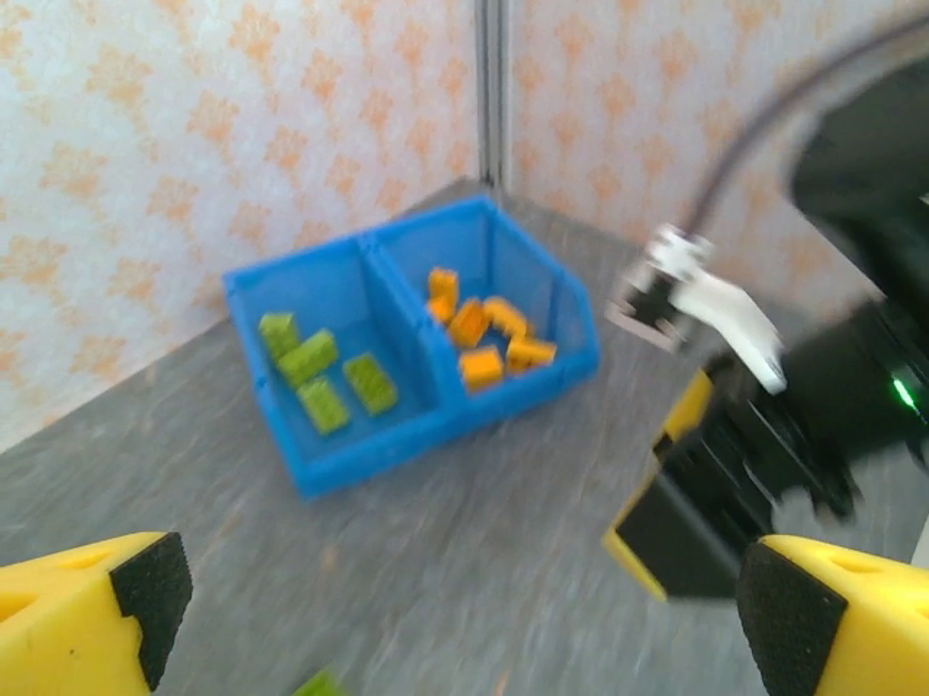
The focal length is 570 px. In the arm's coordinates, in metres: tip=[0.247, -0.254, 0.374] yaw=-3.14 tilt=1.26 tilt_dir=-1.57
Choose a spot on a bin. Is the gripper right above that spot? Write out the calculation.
Bin: pixel (381, 454)
Spot straight below the gripper: below the picture
Gap right in the picture ≈ -0.078 m
Gap up in the picture ≈ 0.251 m
Picture right, in the arm's axes = (cos(yaw), sin(yaw)) = (cos(-3.14), sin(-3.14)) = (-1.000, -0.002)
Picture up, in the arm's axes = (-sin(yaw), cos(yaw)) = (0.002, -1.000)
Move = gap right · picture right + gap up · picture up = -0.078 · (-1.000, -0.002) + 0.251 · (0.002, -1.000) = (0.079, -0.251) m
Target = tip + move = (0.247, -0.254) + (0.079, -0.251) = (0.326, -0.505) m
Length of the move = √(0.079² + (-0.251)²) = 0.263 m
Lined up (within 0.02 m)? 0.263 ≥ 0.02, so no
